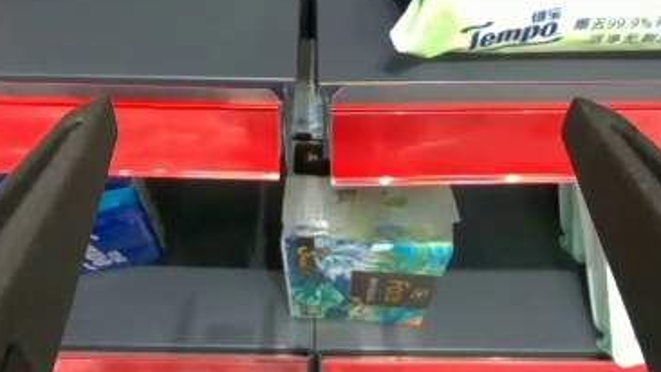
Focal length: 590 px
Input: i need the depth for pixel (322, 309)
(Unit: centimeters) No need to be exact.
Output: Pixel (322, 309) sits about 59 centimeters away.
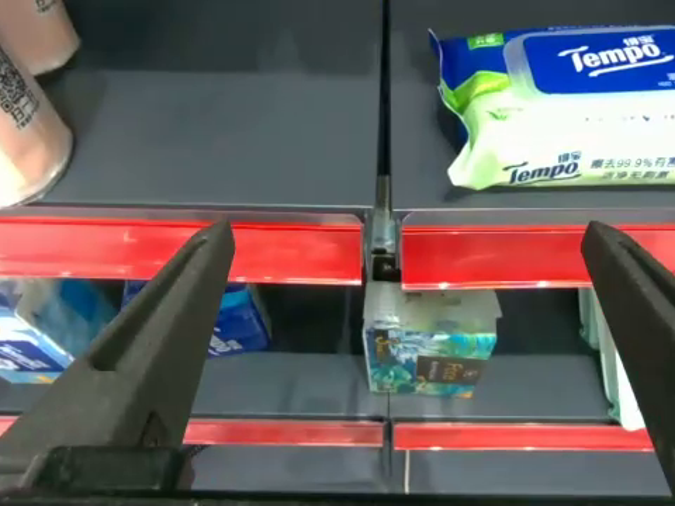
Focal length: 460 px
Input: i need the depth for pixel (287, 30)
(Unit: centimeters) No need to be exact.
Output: Pixel (287, 30) sits about 37 centimeters away.
